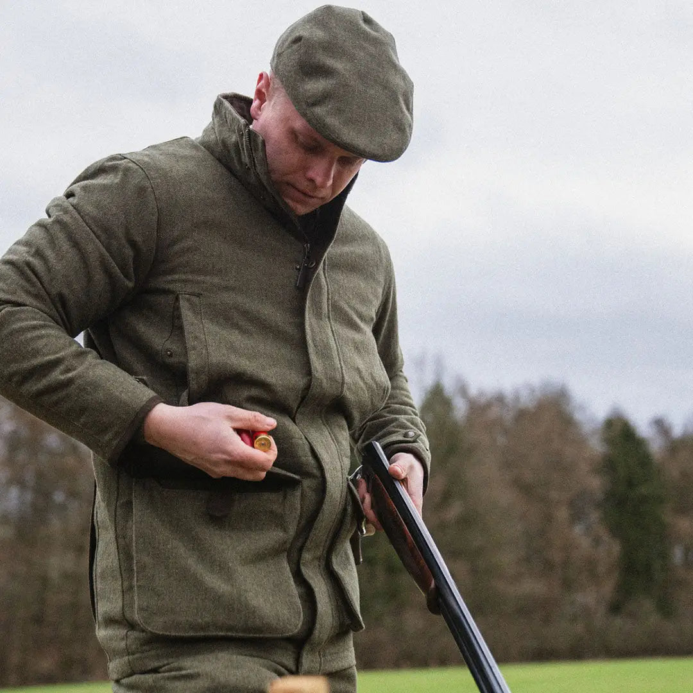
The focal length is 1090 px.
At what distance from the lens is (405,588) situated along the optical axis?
120ft

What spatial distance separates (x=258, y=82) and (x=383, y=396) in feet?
3.00

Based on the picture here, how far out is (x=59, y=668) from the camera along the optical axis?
31453 mm

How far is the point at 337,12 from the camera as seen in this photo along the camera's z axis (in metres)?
2.83

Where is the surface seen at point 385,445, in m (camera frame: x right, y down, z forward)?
(0.12, 0.30, 3.29)

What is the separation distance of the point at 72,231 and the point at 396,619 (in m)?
35.2

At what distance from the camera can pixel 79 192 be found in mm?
2609

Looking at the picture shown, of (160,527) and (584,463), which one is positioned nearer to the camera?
(160,527)

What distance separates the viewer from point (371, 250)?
326cm

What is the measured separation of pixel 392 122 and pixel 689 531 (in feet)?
153

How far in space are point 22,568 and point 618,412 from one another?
89.3 feet

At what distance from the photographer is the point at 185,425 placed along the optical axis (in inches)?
94.7

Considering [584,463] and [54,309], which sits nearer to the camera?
[54,309]

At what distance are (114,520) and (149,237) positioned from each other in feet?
2.24

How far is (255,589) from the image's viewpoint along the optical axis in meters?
2.55

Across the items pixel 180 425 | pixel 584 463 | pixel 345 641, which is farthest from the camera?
pixel 584 463

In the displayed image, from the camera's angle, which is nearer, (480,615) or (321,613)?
(321,613)

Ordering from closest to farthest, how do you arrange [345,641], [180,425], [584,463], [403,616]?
[180,425]
[345,641]
[403,616]
[584,463]

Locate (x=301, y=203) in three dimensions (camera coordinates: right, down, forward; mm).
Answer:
(-114, -367, 2793)

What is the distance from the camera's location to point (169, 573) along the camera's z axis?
2502 millimetres

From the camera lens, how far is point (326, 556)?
2793mm

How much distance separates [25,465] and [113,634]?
88.5 ft

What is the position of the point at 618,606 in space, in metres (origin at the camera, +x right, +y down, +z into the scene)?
(11.46, 10.92, 45.88)
